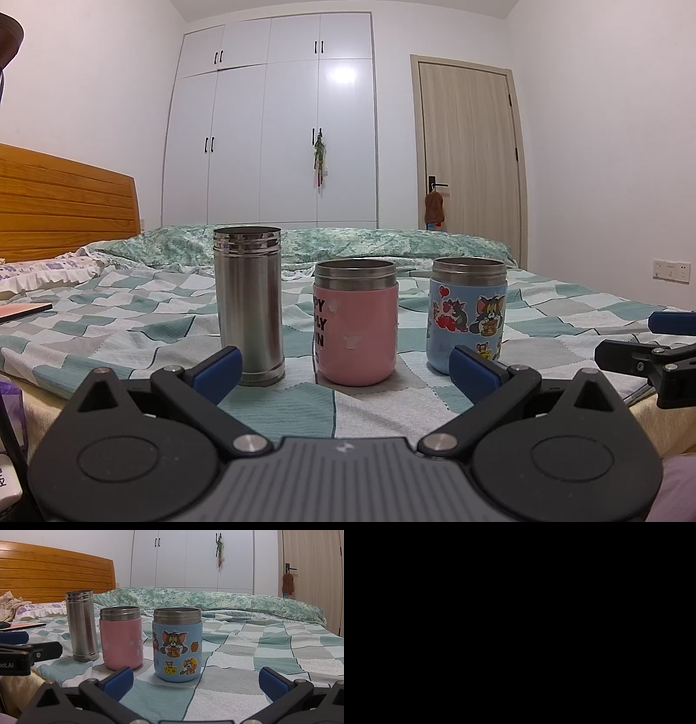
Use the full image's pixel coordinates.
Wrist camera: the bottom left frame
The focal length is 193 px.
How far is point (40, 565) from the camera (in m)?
1.200
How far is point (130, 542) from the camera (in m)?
2.627
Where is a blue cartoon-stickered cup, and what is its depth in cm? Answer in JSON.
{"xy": [177, 645], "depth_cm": 28.2}
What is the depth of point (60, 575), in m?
1.454
